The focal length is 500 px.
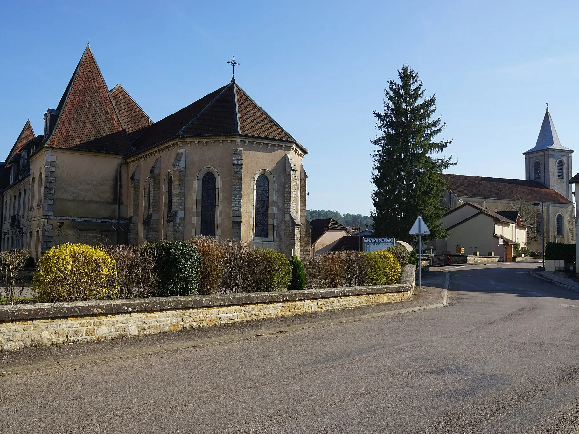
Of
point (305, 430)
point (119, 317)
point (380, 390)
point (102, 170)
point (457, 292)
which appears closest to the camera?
point (305, 430)

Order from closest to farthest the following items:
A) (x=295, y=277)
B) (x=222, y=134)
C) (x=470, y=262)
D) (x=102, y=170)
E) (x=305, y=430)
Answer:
(x=305, y=430) → (x=295, y=277) → (x=222, y=134) → (x=102, y=170) → (x=470, y=262)

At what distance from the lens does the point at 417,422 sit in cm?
520

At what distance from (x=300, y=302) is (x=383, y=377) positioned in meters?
5.87

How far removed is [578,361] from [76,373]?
25.5 feet

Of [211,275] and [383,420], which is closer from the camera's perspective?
[383,420]

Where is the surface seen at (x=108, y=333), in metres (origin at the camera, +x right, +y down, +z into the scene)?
(-3.27, 2.10, 8.88)

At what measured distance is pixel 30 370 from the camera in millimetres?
7081

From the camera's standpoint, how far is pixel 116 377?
6.87 m

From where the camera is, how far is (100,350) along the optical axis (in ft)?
26.9

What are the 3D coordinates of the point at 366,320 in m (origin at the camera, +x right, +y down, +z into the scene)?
(1.98, 2.64, 12.75)

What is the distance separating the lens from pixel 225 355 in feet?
27.2

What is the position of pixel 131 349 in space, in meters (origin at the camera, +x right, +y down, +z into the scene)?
(-2.69, 2.26, 8.41)

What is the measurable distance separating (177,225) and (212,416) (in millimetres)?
19762

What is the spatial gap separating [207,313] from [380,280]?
8.04m

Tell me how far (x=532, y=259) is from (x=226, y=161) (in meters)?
44.2

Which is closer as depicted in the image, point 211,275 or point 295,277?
point 211,275

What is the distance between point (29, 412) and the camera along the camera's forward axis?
17.7ft

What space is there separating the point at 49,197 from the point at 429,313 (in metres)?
23.1

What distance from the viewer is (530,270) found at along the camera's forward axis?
110 feet

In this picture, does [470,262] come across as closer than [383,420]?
No

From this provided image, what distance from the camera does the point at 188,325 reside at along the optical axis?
10100mm

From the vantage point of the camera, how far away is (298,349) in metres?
8.79
